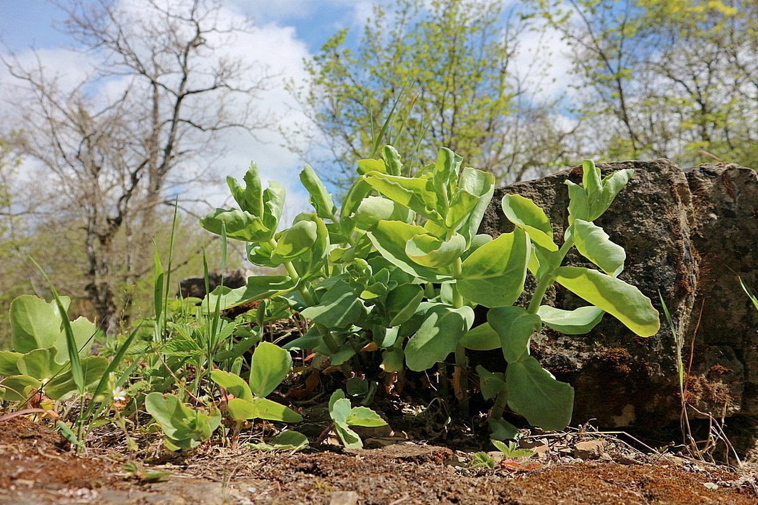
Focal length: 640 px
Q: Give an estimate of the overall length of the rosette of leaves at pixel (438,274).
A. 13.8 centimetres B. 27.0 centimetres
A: B. 27.0 centimetres
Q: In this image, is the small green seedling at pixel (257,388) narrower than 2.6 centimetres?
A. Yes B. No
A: B. No
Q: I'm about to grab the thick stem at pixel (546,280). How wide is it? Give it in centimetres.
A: 0.8 centimetres
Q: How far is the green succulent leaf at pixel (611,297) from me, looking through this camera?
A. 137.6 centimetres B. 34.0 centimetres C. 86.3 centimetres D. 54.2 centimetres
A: B. 34.0 centimetres
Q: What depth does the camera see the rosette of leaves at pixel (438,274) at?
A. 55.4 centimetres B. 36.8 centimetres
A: B. 36.8 centimetres
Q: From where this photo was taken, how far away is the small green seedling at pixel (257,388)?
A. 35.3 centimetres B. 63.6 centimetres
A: A. 35.3 centimetres
